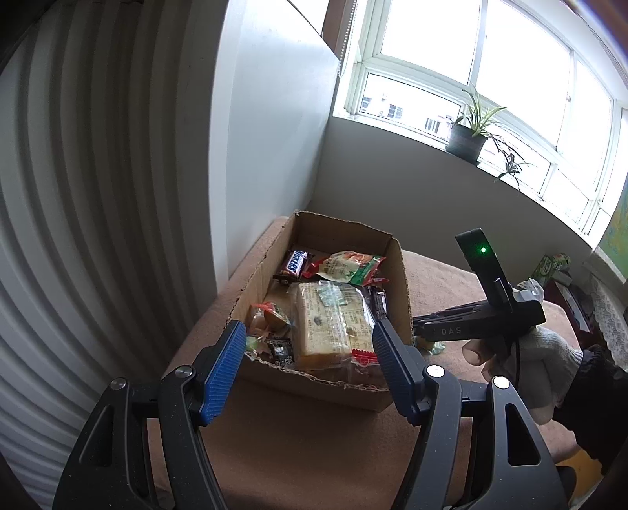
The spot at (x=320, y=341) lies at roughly 21 cm from the camera.
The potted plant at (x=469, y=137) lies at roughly 61 cm from the camera.
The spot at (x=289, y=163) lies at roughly 47 cm from the camera.
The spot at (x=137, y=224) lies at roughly 26 cm from the camera.
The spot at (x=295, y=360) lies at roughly 21 cm from the camera.
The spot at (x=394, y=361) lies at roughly 8 cm from the camera.
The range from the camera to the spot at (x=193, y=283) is 29 cm.
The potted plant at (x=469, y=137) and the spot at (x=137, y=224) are 92 cm apart.
